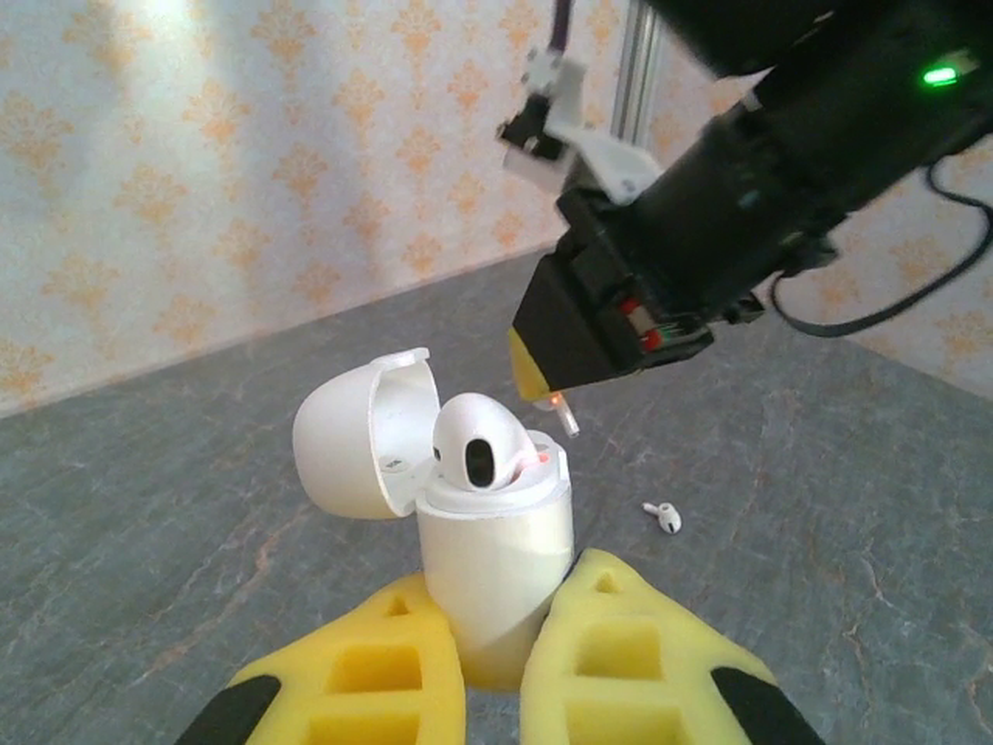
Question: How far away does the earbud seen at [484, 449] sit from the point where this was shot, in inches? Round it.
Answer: 3 inches.

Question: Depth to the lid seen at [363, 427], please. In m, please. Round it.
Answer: 0.07 meters.

